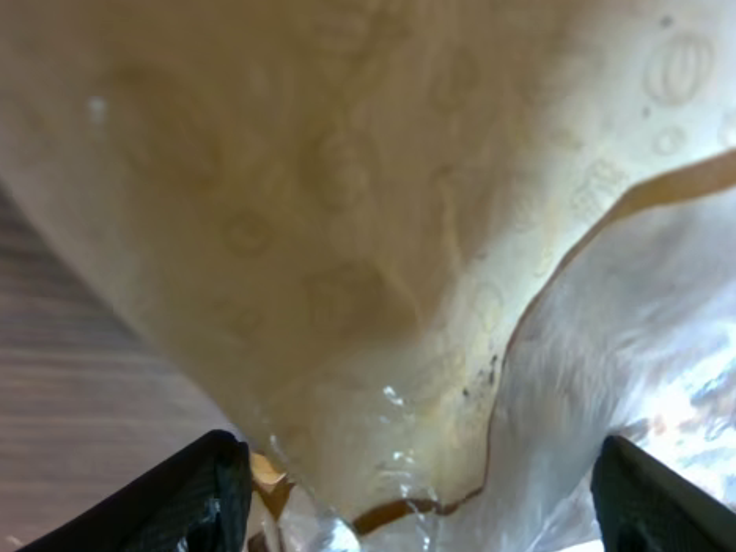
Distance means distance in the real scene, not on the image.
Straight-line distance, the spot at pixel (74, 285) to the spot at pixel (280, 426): 4.6 centimeters.
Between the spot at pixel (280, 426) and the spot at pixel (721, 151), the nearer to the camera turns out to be the spot at pixel (721, 151).
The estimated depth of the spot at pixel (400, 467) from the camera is 10.8 centimeters.
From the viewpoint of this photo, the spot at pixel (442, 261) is 8.9 centimeters away.
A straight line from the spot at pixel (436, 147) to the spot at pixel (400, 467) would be 6.7 centimeters long.
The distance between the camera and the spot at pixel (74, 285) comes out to 9.3 centimeters.
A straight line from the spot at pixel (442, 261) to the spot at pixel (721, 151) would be 5.4 centimeters long.
